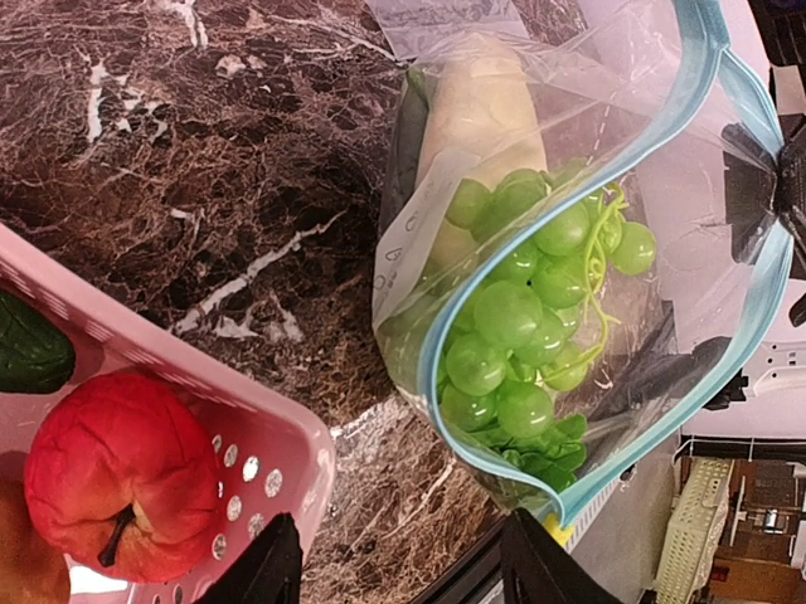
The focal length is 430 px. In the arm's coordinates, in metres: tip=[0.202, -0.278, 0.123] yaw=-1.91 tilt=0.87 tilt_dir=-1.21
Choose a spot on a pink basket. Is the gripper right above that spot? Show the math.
Pink basket: at (272, 446)
Spot straight below the gripper: (337, 503)
Gap right in the picture ~ -0.009 m
Gap up in the picture ~ 0.015 m
Picture right, in the arm's axes = (cos(yaw), sin(yaw)) = (cos(-1.91), sin(-1.91)) = (-0.333, -0.943)
Picture up, in the arm's axes = (-sin(yaw), cos(yaw)) = (0.943, -0.333)
Move = gap right * picture right + gap up * picture up = -0.009 * (-0.333, -0.943) + 0.015 * (0.943, -0.333) = (0.017, 0.003) m
New position = tip + move = (0.202, -0.278) + (0.017, 0.003) = (0.219, -0.275) m
Length of the move = sqrt(0.017**2 + 0.003**2) = 0.017 m
Lined up (within 0.02 m)? 0.017 < 0.02, so yes
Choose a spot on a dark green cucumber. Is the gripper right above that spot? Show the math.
Dark green cucumber: at (38, 355)
Spot straight below the gripper: (337, 503)
Gap right in the picture ~ -0.080 m
Gap up in the picture ~ 0.041 m
Picture right, in the arm's axes = (cos(yaw), sin(yaw)) = (cos(-1.91), sin(-1.91)) = (-0.333, -0.943)
Picture up, in the arm's axes = (-sin(yaw), cos(yaw)) = (0.943, -0.333)
Move = gap right * picture right + gap up * picture up = -0.080 * (-0.333, -0.943) + 0.041 * (0.943, -0.333) = (0.065, 0.062) m
New position = tip + move = (0.202, -0.278) + (0.065, 0.062) = (0.267, -0.216) m
Length of the move = sqrt(0.065**2 + 0.062**2) = 0.090 m
Lined up (within 0.02 m)? 0.090 >= 0.02, so no
